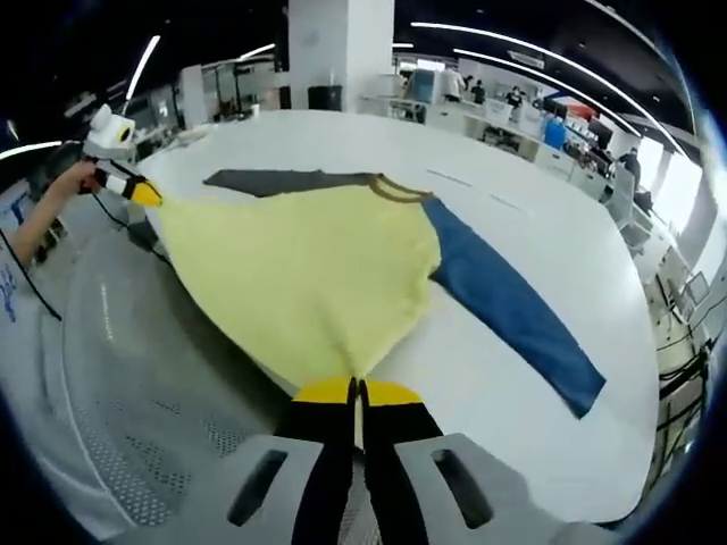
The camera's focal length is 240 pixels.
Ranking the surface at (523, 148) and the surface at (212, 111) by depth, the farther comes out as the surface at (212, 111).
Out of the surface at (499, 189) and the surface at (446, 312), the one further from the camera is the surface at (499, 189).
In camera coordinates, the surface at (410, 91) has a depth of 201.1 cm.
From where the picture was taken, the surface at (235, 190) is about 48.0 cm away.
